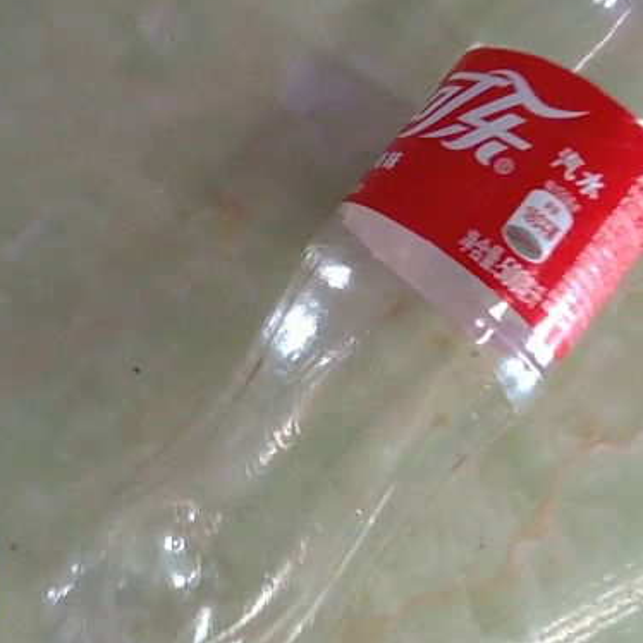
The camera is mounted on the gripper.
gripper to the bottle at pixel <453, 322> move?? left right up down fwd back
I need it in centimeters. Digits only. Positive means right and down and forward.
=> [+2.6, -0.1, +5.1]
